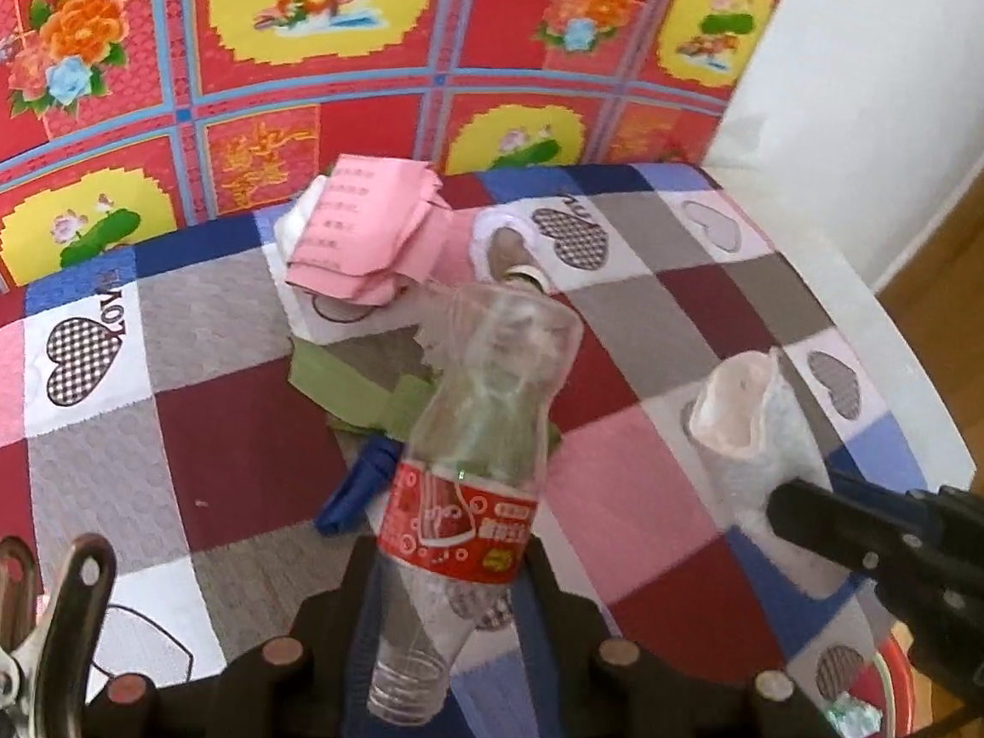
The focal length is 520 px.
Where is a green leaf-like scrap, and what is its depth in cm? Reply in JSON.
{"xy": [363, 390], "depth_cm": 23.2}
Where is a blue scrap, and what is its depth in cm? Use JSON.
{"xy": [354, 492], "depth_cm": 20.1}
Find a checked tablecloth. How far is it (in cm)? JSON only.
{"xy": [226, 432], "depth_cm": 21.3}
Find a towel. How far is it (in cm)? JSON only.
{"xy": [754, 424], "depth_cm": 12.5}
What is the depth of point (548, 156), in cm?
35.2
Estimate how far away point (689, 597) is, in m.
0.206
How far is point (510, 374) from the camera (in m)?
0.105
